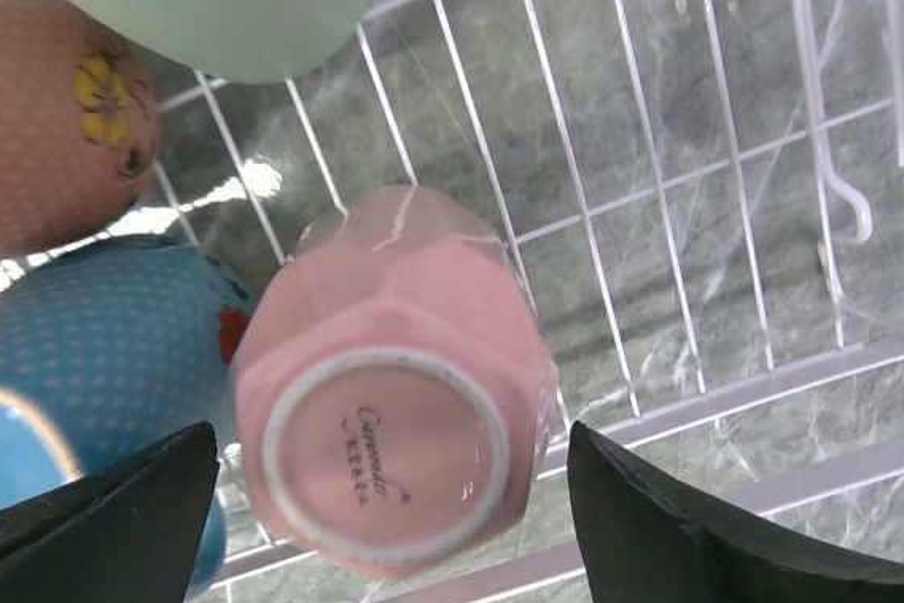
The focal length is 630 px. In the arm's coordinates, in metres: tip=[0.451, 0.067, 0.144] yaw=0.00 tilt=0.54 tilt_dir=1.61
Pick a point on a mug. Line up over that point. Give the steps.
Mug: pixel (395, 374)
Going straight down, the gripper lands at: (387, 441)
Gap right in the picture ~ 0.004 m
Gap up in the picture ~ 0.028 m
Picture right, in the arm's axes = (cos(yaw), sin(yaw)) = (cos(0.00), sin(0.00)) = (1.000, 0.000)
Picture up, in the arm's axes = (-sin(yaw), cos(yaw)) = (0.000, 1.000)
Move = gap right * picture right + gap up * picture up = 0.004 * (1.000, 0.000) + 0.028 * (0.000, 1.000) = (0.004, 0.028) m
Goal = tip + move = (0.451, 0.067) + (0.004, 0.028) = (0.455, 0.095) m
Length of the move = sqrt(0.004**2 + 0.028**2) = 0.028 m
Lined up before moving (within 0.02 m)? 0.028 >= 0.02, so no
